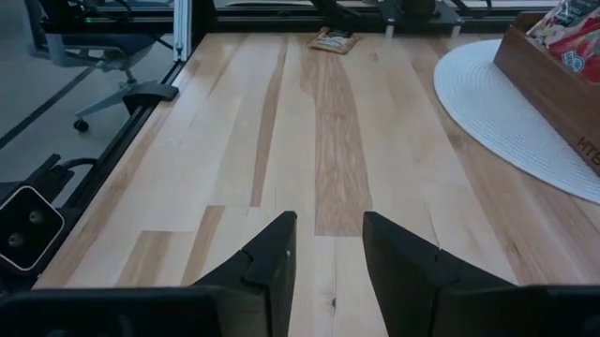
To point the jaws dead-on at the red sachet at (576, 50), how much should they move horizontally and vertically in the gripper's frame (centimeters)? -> 27.1 centimeters to the right, 6.3 centimeters up
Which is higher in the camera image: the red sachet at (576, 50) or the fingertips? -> the red sachet at (576, 50)
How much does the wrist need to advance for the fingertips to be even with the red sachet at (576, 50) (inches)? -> ~9.4 inches
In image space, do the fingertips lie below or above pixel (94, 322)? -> above
